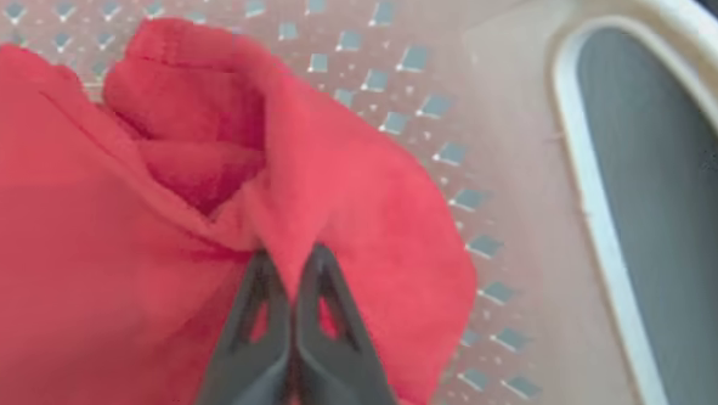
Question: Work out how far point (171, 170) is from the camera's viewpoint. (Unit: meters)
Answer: Around 0.143 m

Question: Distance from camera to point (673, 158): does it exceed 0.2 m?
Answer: Yes

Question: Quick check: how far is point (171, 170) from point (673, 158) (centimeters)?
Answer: Around 33.7 cm

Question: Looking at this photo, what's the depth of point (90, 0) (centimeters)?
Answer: Around 15.1 cm

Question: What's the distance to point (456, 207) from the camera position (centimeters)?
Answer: Around 14.3 cm

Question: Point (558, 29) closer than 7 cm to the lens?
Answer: No

